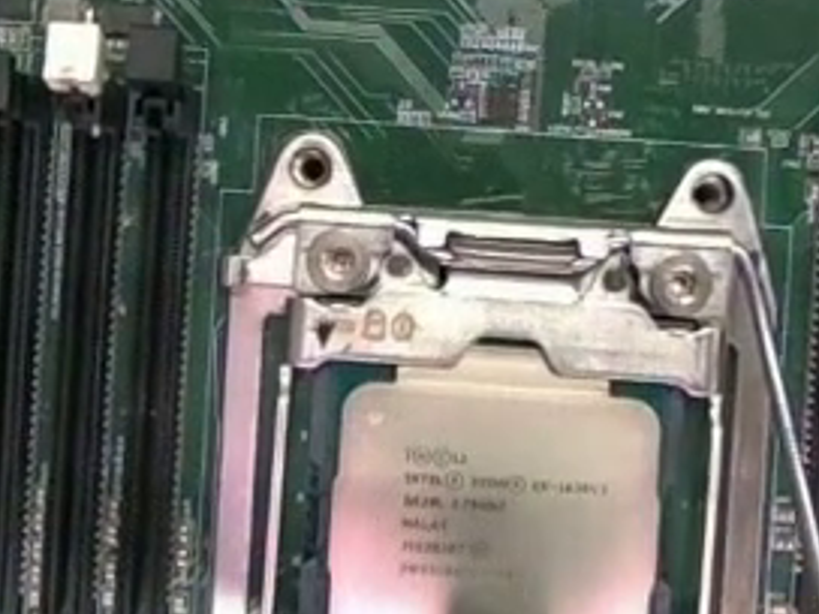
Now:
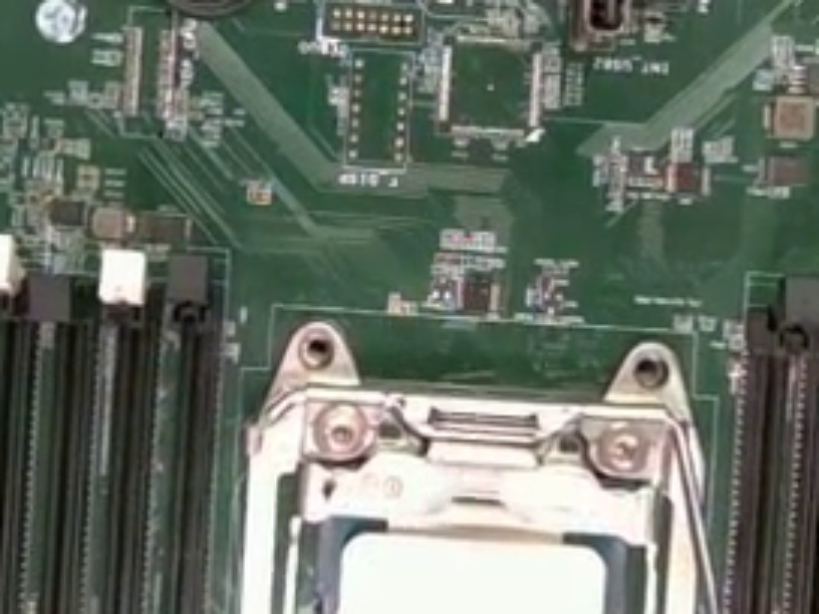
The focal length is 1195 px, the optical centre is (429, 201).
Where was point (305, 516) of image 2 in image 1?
[297, 362]
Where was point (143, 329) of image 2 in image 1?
[101, 135]
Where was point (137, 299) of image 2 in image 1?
[91, 86]
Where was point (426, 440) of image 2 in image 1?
[442, 271]
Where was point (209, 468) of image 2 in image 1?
[181, 308]
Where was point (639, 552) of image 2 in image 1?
[701, 404]
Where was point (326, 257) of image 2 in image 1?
[323, 57]
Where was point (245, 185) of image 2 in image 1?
out of view
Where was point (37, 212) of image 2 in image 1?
out of view
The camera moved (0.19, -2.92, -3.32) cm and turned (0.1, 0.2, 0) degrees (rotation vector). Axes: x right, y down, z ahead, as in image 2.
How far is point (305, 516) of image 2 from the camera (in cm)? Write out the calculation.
Match in image 1: (297, 362)
Lens distortion: small
Corrected for the turn = (297, 362) rotated by (-0.1, -0.2, 0) degrees = (293, 364)
Disparity in y = 364 - 516 = -152 px
Pixels from centre = 364 - 201 = 163 px
Depth = (focal length × move down - pixels from centre × move ahead) / disparity = (1195 × (-2.92) - 163 × (-3.32)) / (-152) = (-3489.4 - (-541.16)) / (-152) = -2948.24 / (-152) = 19.4 cm
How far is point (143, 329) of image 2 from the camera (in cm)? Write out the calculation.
Match in image 1: (101, 135)
Lens distortion: small
Corrected for the turn = (101, 135) rotated by (-0.1, -0.2, 0) degrees = (97, 137)
Disparity in y = 137 - 329 = -192 px
Pixels from centre = 137 - 201 = -64 px
Depth = (focal length × move down - pixels from centre × move ahead) / disparity = (1195 × (-2.92) - (-64) × (-3.32)) / (-192) = (-3489.4 - 212.48) / (-192) = -3701.88 / (-192) = 19.3 cm
